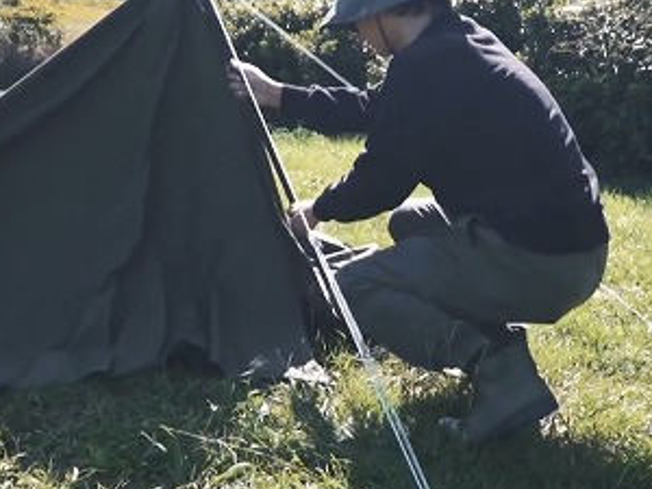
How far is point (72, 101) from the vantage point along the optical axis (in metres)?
4.42

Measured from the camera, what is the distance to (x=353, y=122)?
4.29 meters

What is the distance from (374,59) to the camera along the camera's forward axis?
1239 centimetres

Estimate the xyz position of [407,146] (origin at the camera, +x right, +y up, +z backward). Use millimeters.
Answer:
(298, 357, -3419)

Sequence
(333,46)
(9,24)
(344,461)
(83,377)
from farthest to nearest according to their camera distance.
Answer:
(9,24) → (333,46) → (83,377) → (344,461)

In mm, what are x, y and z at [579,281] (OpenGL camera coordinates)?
(976, -142, -3597)

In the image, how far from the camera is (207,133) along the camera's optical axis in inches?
174

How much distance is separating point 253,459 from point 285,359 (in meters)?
0.74

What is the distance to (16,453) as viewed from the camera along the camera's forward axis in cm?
346

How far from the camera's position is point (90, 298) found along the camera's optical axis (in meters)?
4.28

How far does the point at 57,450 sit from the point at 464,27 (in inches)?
87.4

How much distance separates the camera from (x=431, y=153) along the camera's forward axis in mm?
3446

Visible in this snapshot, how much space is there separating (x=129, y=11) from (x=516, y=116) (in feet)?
6.60

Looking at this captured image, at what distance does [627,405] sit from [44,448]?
2.32 metres

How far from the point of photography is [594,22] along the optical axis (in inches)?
379

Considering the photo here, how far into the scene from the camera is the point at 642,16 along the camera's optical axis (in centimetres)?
906

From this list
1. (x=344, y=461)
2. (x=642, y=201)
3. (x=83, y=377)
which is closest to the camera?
(x=344, y=461)

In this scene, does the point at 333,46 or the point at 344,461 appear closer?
the point at 344,461

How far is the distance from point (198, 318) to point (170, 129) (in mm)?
908

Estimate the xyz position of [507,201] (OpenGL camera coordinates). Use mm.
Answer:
(670, 160, -3449)

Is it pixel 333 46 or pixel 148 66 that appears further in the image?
pixel 333 46

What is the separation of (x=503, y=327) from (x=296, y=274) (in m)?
1.13

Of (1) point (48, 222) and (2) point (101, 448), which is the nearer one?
(2) point (101, 448)
